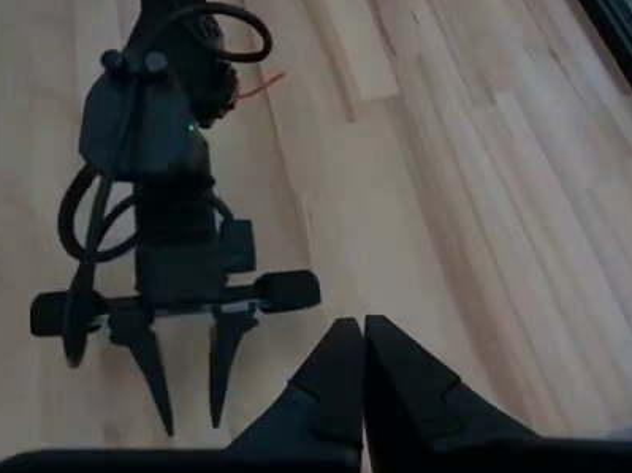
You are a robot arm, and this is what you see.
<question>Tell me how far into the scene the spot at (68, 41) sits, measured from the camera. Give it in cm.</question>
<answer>Somewhere near 53.3 cm.</answer>
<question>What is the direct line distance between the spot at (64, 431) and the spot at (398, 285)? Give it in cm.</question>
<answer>roughly 28.8 cm</answer>
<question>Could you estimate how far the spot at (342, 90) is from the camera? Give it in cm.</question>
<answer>Somewhere near 53.1 cm.</answer>
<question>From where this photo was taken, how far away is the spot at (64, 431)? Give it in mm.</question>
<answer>It's 374 mm away.</answer>
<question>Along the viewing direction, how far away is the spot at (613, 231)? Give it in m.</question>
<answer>Somewhere near 0.484 m.</answer>
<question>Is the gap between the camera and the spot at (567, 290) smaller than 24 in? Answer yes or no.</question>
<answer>Yes</answer>
